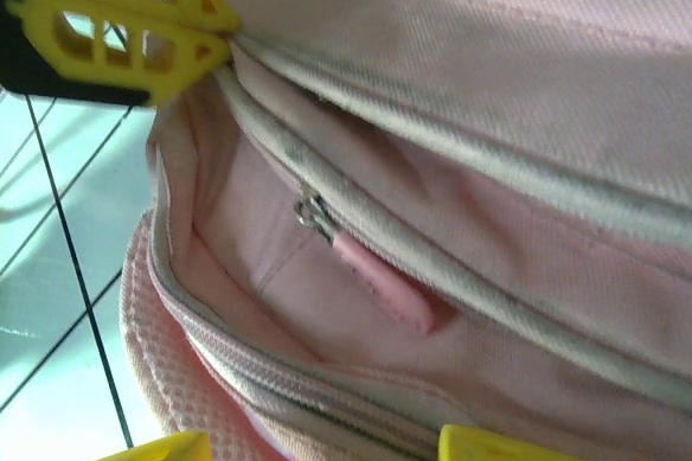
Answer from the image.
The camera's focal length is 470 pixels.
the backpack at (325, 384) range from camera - 107 millimeters
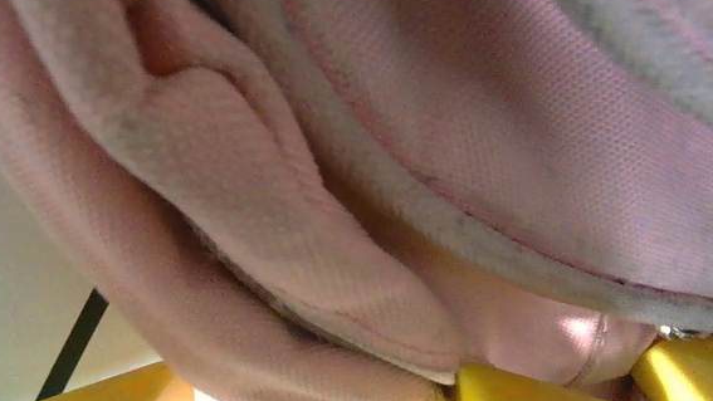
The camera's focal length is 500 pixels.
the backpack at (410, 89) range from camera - 74 millimeters
